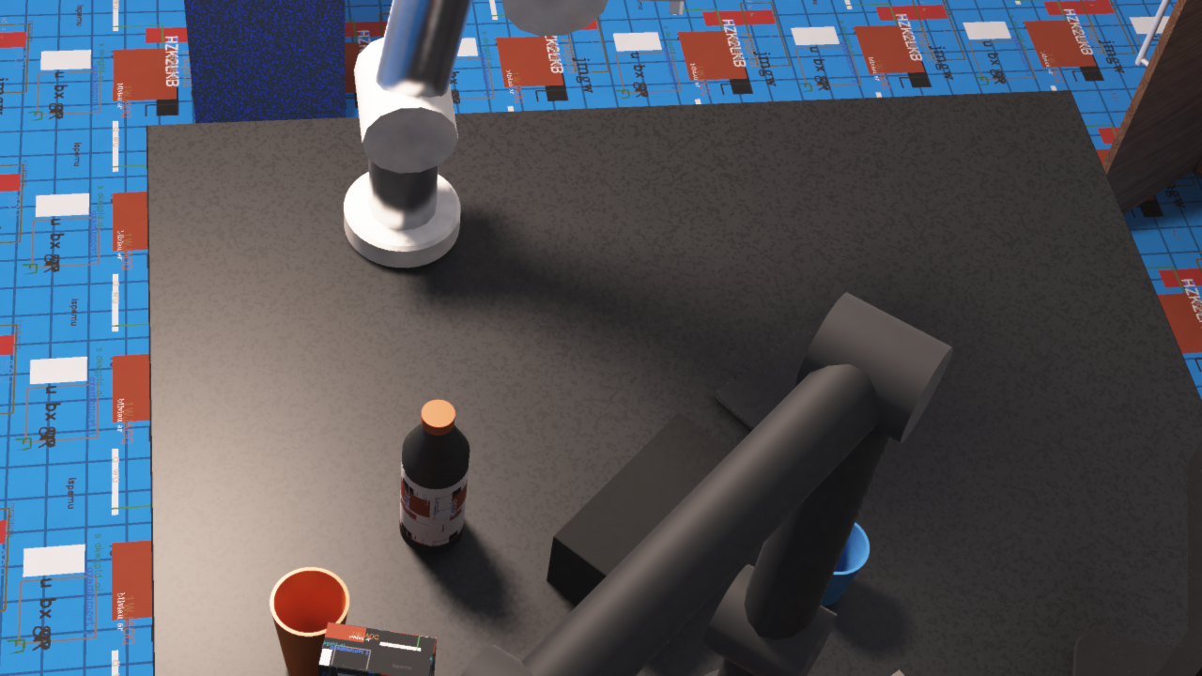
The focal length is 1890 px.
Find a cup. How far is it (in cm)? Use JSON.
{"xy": [307, 612], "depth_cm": 171.4}
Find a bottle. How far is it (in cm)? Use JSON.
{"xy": [434, 481], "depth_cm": 171.6}
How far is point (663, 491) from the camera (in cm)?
178.9
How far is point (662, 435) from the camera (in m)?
1.829
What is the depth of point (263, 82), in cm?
317.4
